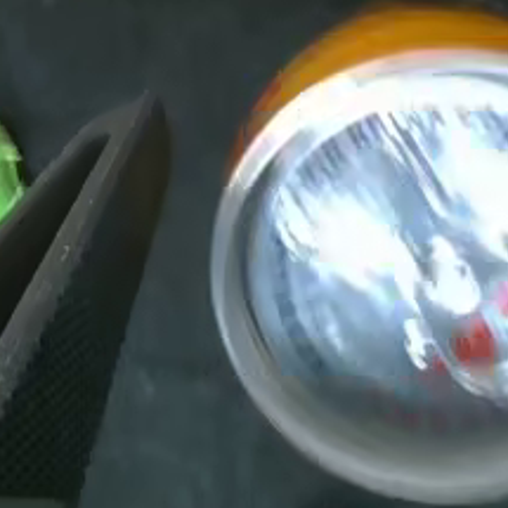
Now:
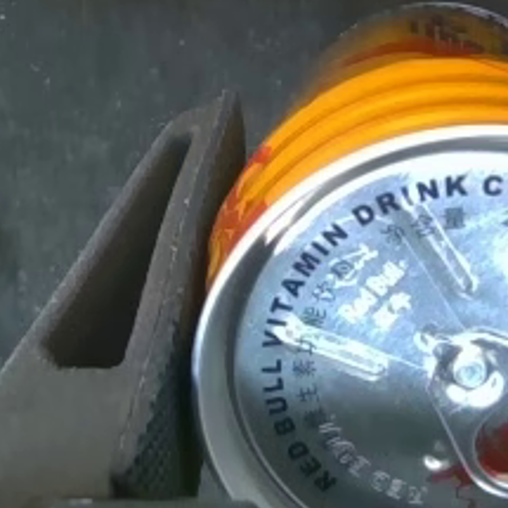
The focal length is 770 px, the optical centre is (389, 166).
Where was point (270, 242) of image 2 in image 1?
[285, 169]
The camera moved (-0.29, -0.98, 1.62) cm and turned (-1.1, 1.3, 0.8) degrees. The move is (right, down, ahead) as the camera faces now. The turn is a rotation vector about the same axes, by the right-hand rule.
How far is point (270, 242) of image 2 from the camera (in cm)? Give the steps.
In image 1: (285, 169)
Lens distortion: small
With the camera's turn undone = (285, 169) rotated by (1.1, -1.3, -0.8) degrees = (267, 156)
Shift in y = 156 - 242 = -86 px
Pixels from centre = 156 - 166 = -10 px
Depth = (focal length × move down - pixels from centre × move ahead) / shift = (770 × (-0.98) - (-10) × 1.62) / (-86) = (-754.6 - (-16.2)) / (-86) = -738.4 / (-86) = 8.6 cm
